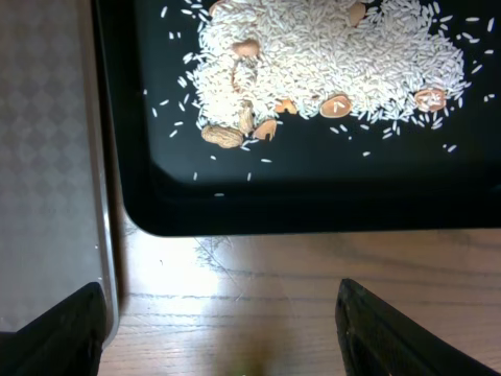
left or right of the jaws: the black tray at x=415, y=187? Right.
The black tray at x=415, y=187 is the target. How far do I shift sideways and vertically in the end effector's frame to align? Right 14.0 centimeters, down 2.7 centimeters.
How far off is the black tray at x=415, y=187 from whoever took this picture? 23.5 centimeters.
